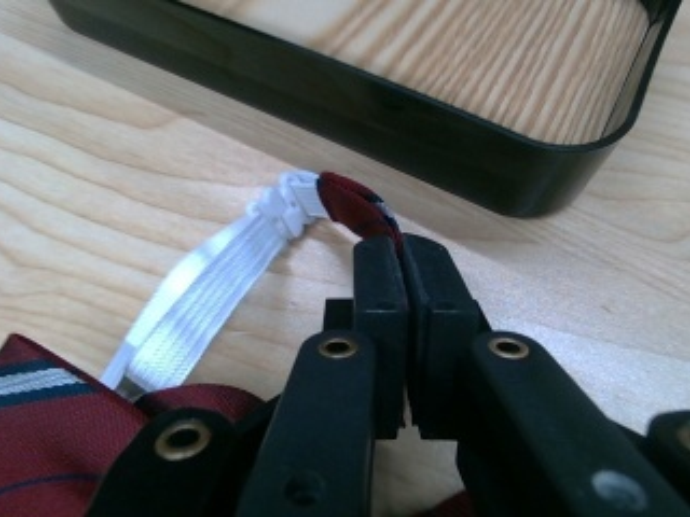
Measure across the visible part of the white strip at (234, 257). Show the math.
Real span ~ 6.0 cm
Edges: (121, 391), (307, 173)
Span in the image = sqrt((307 - 121)**2 + (391 - 173)**2) = 287 px
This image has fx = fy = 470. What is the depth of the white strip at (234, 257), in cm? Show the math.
Depth = focal length * real span / span in the image = 470 * 6.0 / 287 = 9.8 cm
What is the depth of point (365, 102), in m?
0.118
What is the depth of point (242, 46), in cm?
12.6
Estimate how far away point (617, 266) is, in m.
0.120
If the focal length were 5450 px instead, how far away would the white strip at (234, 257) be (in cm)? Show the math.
Depth = focal length * real span / span in the image = 5450 * 6.0 / 287 = 113.9 cm
